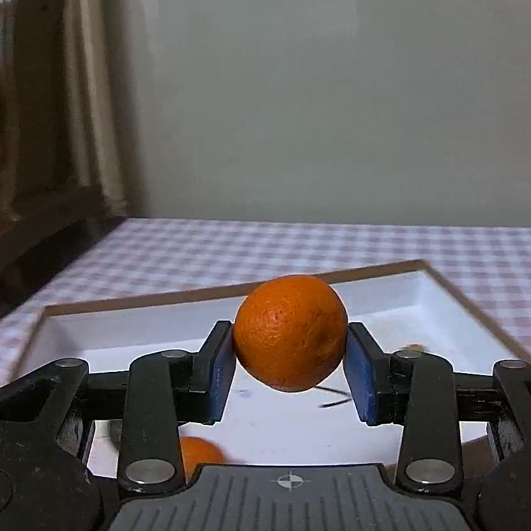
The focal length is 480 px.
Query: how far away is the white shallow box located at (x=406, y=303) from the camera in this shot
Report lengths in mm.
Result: 411 millimeters or so.
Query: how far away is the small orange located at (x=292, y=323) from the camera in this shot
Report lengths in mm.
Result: 137 millimeters or so.
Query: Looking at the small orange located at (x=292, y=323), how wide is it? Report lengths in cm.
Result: That'd be about 3.5 centimeters.
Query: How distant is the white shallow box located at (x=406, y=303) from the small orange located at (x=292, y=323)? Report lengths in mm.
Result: Straight line: 296 millimeters.
